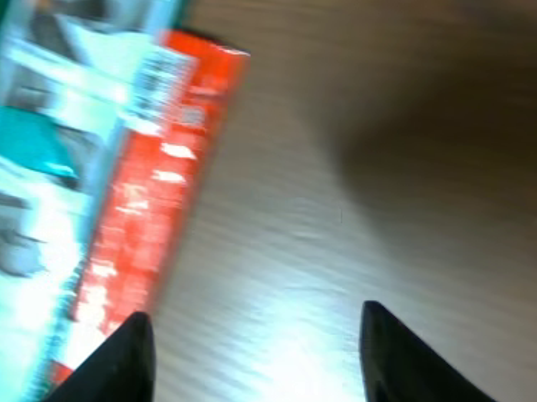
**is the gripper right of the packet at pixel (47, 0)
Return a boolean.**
true

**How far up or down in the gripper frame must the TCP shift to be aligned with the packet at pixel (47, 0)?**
up by 5.9 centimetres

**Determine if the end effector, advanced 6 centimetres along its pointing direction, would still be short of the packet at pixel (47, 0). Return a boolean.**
true

